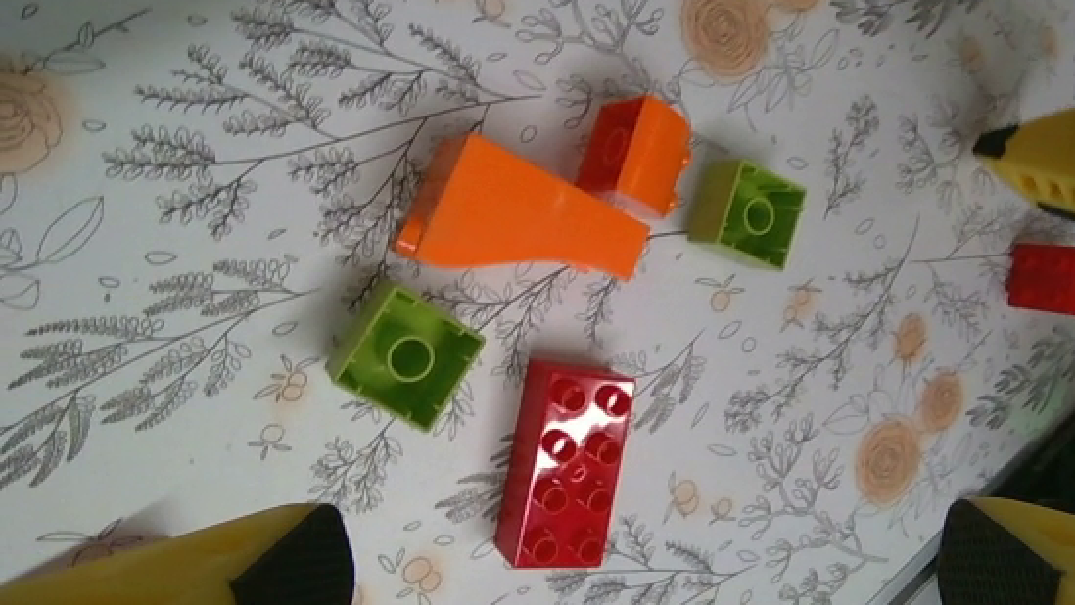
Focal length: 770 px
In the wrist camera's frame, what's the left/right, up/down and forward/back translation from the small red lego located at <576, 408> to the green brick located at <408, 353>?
4.7 centimeters left; 2.0 centimeters up; 2.2 centimeters back
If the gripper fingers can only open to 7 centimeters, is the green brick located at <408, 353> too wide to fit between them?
no
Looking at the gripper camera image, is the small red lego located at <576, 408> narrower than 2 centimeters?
no
